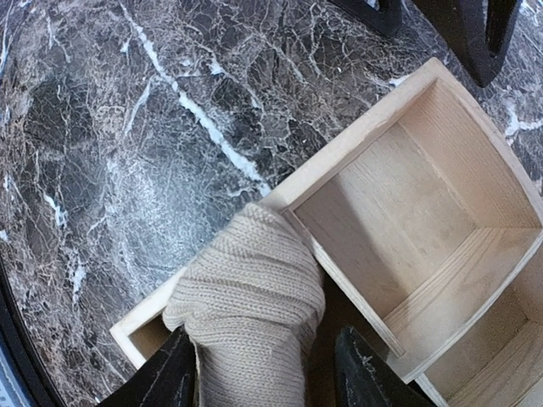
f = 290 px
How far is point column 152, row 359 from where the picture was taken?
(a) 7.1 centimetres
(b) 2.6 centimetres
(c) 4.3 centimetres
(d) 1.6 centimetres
(a) 7.1 centimetres

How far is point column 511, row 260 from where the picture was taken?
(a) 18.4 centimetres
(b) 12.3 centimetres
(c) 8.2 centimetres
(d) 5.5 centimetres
(c) 8.2 centimetres

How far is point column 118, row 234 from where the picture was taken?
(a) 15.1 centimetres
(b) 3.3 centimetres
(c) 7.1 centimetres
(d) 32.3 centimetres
(a) 15.1 centimetres

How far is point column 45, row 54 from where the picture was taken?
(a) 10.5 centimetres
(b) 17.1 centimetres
(b) 17.1 centimetres

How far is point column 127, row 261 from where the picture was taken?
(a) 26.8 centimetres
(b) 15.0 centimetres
(b) 15.0 centimetres

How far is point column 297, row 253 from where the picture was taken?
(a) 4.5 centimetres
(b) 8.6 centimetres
(b) 8.6 centimetres

